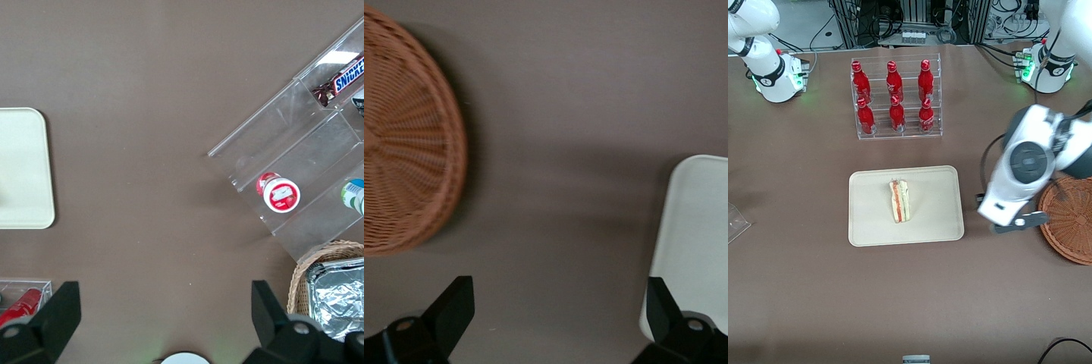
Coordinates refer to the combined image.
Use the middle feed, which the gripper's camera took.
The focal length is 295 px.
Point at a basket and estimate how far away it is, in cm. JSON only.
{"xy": [385, 144], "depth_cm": 36.9}
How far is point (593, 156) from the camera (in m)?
0.359
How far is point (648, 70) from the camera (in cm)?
32.6
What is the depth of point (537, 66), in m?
0.338
